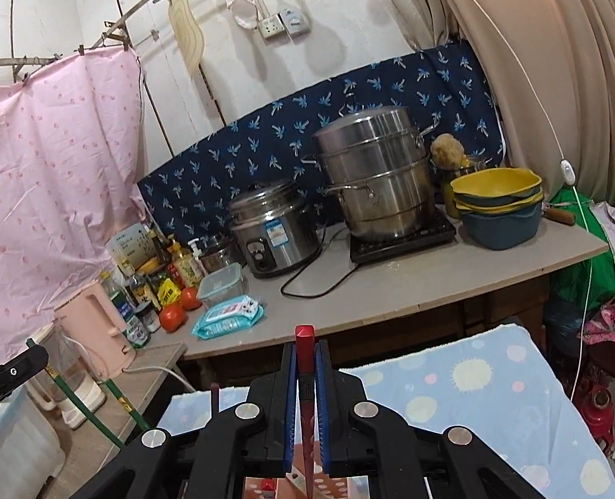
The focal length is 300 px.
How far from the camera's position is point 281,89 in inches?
42.07

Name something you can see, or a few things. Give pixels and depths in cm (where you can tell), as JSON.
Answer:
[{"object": "light blue dotted cloth", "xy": [490, 389], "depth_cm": 33.2}, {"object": "red chopstick", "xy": [305, 412]}]

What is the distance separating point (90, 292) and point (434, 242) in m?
0.871

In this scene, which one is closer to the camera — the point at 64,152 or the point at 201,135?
the point at 64,152

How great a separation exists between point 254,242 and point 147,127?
0.861 meters

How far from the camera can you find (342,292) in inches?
27.34

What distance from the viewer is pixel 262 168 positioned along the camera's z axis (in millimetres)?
1091

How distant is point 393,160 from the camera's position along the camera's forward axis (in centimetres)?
67.7

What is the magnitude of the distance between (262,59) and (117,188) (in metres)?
0.768

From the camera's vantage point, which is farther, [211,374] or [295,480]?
[211,374]

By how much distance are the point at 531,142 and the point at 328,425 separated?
108.7 centimetres

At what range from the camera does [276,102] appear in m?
0.984

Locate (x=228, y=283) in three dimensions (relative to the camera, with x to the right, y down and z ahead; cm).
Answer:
(-22.4, 9.5, 83.4)

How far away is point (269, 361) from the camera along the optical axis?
77.8cm

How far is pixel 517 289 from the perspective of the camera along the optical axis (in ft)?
2.012

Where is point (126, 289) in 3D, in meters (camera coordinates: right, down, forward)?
(-0.645, 0.131, 0.933)

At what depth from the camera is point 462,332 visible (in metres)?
0.710

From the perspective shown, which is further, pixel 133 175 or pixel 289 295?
pixel 133 175
